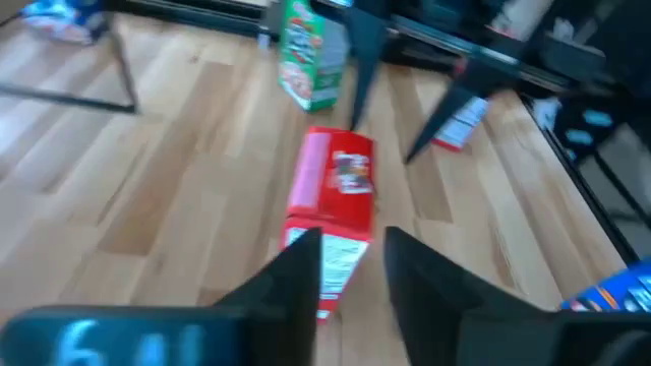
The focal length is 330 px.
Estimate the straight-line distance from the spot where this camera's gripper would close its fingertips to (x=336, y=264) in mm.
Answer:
63

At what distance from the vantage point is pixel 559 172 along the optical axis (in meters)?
0.417

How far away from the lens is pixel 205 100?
38.2 cm

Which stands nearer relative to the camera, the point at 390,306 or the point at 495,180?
the point at 390,306

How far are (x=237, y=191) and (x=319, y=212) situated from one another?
0.567 ft

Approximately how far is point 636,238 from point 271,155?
1.353 feet

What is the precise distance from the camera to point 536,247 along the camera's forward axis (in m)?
0.326

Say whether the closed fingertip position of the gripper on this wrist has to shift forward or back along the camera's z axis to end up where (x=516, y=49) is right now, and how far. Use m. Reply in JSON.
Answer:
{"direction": "forward", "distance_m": 0.077}

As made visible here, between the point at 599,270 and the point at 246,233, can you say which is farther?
the point at 599,270

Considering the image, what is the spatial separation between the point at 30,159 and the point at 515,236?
1.505 feet

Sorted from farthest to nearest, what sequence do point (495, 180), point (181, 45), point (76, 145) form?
point (181, 45)
point (495, 180)
point (76, 145)

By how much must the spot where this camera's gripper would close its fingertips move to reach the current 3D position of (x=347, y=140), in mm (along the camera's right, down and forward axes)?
(1, -45, 77)

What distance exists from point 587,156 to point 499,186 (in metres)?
0.413

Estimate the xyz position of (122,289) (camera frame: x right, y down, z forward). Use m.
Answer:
(-0.144, 0.072, 0.229)

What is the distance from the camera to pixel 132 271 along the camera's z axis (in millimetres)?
238

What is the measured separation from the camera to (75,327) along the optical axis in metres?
0.035

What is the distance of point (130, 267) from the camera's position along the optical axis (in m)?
0.240

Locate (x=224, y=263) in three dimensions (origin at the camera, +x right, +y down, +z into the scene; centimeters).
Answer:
(-8.0, 6.1, 25.6)

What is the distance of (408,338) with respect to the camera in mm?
84

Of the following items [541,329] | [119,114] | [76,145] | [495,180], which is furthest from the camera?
[495,180]

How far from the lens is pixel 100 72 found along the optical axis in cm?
37.9

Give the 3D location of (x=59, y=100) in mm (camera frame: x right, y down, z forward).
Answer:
(-279, -89, 339)

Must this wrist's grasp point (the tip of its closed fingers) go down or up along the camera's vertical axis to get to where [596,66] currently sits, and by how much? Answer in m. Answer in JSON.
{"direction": "up", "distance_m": 0.084}

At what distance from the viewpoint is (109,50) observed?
16.27 inches

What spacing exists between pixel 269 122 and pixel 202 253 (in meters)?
0.176

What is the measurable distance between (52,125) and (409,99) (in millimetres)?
417
